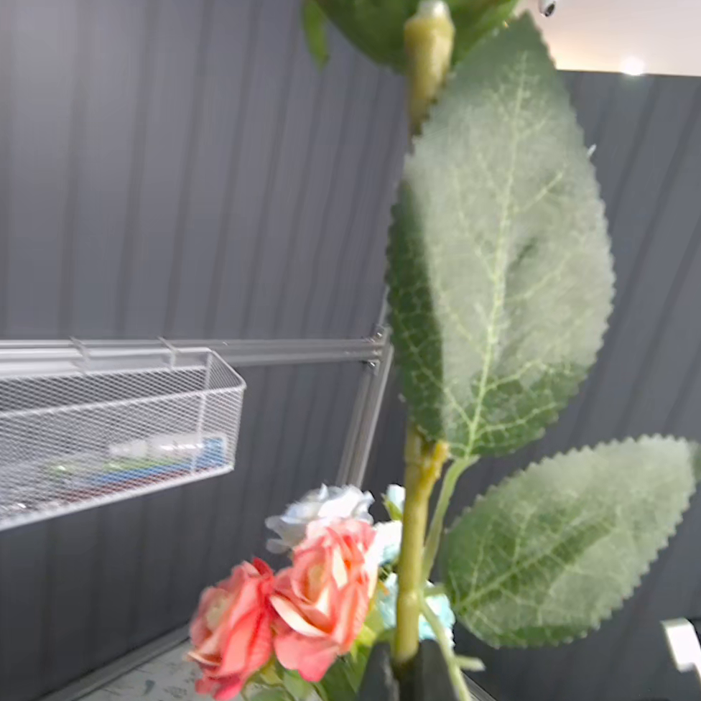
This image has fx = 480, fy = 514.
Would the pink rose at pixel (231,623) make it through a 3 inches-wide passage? Yes
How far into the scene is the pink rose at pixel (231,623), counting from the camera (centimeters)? 30.2 centimeters
